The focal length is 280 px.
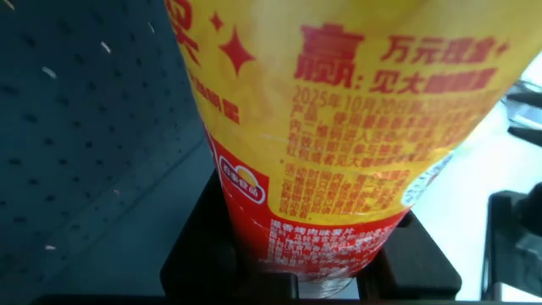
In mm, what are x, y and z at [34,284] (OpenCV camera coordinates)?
(-223, 117, 260)

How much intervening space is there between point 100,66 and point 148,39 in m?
0.055

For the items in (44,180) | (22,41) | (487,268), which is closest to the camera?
(22,41)

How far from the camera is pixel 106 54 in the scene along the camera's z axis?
233 millimetres

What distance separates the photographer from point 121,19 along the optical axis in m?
0.233

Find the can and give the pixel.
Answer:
[338,126]

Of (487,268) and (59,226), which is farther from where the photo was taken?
(487,268)

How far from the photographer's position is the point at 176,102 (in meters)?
0.336

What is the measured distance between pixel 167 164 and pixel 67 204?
0.128 meters

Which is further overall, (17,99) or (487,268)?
(487,268)

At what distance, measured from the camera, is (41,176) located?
0.739 ft

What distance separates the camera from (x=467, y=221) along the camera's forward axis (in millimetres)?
519

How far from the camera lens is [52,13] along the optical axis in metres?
0.186

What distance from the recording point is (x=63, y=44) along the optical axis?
0.200 m

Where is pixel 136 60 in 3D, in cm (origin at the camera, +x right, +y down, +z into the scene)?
(-12.8, -9.4, 26.3)

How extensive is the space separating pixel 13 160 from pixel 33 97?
0.049m

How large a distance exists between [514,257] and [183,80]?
1.909 feet

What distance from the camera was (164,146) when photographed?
1.147 feet
